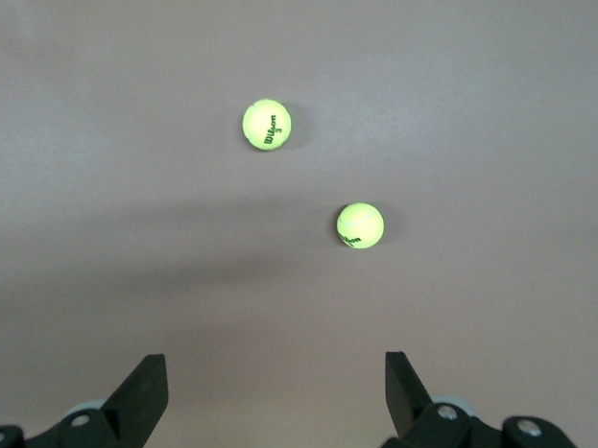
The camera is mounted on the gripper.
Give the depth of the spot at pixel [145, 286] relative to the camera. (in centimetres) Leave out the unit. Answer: 61.2
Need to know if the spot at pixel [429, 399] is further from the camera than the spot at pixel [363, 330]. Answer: Nope.
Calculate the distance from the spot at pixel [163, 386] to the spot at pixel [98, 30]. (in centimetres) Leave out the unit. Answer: 58.1
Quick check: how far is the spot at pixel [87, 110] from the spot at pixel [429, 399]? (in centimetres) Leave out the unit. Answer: 62.1
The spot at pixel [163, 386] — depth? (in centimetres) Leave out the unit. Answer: 14.9
